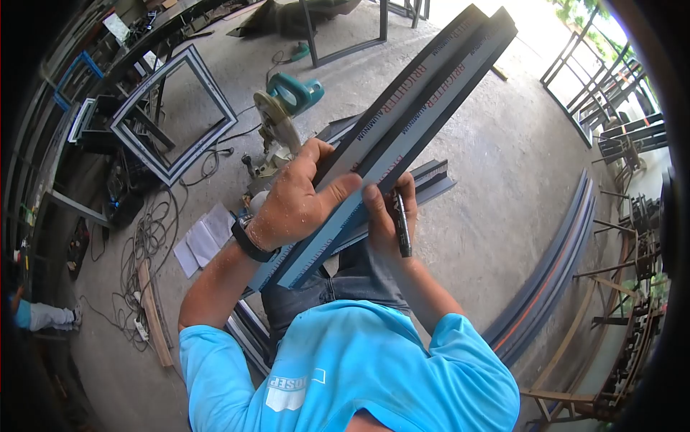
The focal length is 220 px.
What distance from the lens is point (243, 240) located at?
0.774ft

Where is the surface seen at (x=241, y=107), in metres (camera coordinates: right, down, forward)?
(-0.591, -0.690, 1.114)

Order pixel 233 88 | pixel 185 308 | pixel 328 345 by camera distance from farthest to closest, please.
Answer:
pixel 233 88 → pixel 328 345 → pixel 185 308

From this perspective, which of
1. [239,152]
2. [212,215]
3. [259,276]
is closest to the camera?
[259,276]

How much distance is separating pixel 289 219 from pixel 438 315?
0.984 feet

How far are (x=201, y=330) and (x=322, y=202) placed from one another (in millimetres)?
248

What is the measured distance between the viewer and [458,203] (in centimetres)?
94.5

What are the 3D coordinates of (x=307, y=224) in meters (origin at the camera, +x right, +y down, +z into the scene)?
(-0.034, 0.002, 0.234)

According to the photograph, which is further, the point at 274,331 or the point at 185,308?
the point at 274,331

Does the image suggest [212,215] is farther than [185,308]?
Yes

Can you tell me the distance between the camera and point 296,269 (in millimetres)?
336

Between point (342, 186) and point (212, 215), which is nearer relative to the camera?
point (342, 186)

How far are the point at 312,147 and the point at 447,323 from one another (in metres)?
0.353

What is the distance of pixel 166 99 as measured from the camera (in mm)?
1178

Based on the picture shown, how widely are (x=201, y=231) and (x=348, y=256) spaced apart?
76.9cm

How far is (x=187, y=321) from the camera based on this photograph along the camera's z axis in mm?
241

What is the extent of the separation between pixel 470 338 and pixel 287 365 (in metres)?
0.285

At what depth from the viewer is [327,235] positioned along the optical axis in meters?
0.306

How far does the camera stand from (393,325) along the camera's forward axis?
386 mm

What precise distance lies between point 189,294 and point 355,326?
284 mm

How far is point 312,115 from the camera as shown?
3.622 feet

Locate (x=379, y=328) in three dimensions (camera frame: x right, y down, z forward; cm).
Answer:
(7.3, 19.6, 37.1)

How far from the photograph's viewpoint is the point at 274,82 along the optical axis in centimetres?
58.4
